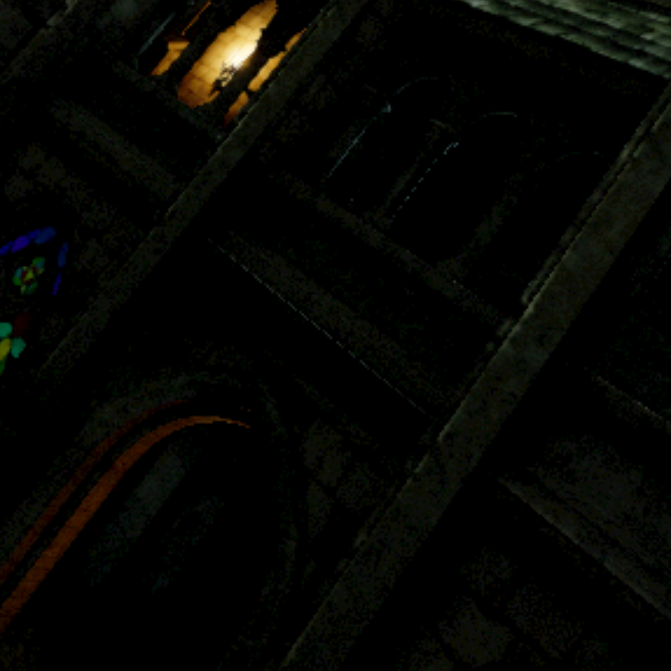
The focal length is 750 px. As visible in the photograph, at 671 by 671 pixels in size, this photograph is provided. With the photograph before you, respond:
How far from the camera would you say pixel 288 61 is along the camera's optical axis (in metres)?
7.14

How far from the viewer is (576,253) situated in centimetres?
529

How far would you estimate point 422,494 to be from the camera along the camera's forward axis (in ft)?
17.6

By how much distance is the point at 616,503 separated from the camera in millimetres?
5002

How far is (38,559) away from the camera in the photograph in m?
7.33

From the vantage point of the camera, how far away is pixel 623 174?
528 cm

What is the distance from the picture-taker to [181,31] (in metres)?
15.3

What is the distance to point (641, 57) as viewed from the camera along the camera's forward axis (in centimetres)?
601

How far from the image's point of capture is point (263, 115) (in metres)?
7.07

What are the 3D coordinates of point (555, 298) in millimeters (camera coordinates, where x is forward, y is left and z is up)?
(5281, -1583, 283)
